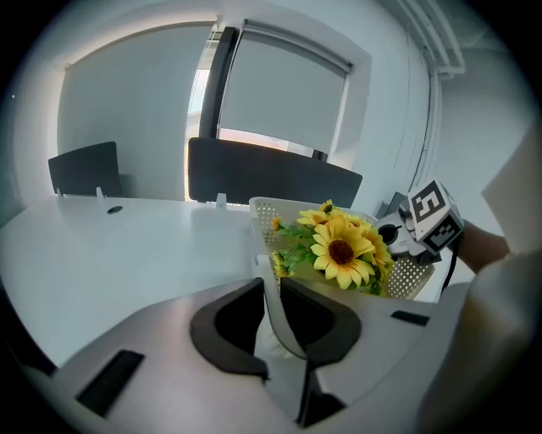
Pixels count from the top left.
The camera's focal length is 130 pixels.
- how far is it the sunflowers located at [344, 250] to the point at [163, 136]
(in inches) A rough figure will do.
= 32
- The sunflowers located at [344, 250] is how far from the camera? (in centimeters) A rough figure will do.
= 16
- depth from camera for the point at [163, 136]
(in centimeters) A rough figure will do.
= 44
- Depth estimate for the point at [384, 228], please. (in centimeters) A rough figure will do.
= 21
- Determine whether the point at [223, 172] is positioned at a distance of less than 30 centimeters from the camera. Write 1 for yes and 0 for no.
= 0
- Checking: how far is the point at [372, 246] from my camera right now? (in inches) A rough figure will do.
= 6
